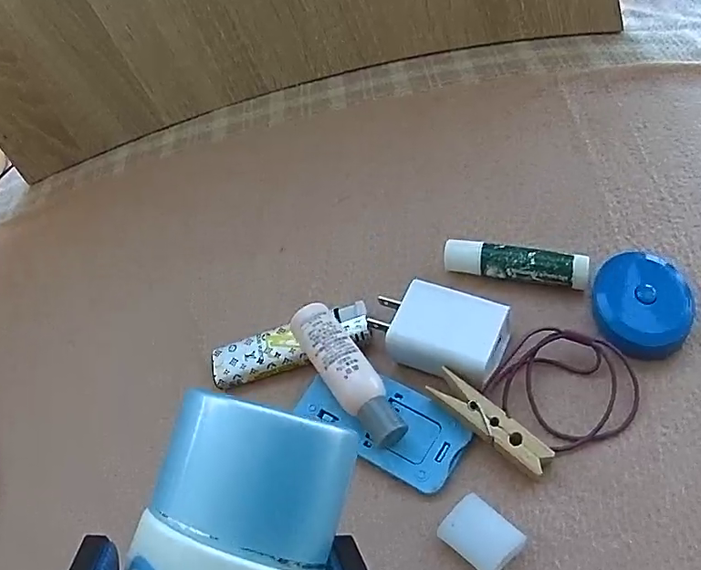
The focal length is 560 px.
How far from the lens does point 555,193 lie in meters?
0.291

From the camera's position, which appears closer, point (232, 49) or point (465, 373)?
point (465, 373)

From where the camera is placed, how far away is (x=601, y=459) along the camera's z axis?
206mm

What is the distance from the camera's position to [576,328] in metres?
0.243

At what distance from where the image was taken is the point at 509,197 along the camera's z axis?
0.299m

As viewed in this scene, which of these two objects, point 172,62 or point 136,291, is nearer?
point 136,291

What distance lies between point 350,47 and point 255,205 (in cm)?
15.4

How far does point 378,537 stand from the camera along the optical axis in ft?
0.699

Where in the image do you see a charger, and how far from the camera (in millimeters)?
[448, 325], 237 millimeters

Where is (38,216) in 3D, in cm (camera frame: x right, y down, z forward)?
(-27.4, -7.2, 45.2)

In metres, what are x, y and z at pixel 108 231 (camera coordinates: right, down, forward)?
(-0.179, -0.045, 0.397)

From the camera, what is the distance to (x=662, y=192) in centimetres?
27.2

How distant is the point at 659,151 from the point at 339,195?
7.77 inches

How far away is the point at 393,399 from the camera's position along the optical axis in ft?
0.798

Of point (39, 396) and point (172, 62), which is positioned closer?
point (39, 396)

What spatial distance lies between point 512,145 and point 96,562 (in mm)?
307

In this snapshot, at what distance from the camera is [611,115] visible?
31.5cm

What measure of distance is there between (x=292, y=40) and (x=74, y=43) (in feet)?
0.586
